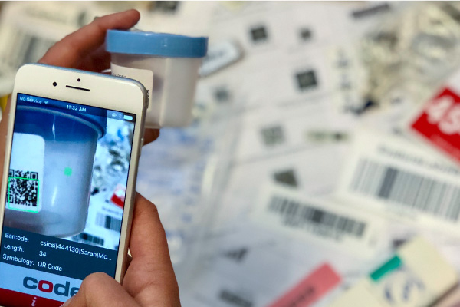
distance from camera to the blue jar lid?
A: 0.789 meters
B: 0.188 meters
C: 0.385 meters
C: 0.385 meters
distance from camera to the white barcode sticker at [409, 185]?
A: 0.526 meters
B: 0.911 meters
A: 0.526 meters
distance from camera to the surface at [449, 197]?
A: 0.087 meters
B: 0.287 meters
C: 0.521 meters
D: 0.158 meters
C: 0.521 meters
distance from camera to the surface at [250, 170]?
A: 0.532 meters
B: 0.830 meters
A: 0.532 meters
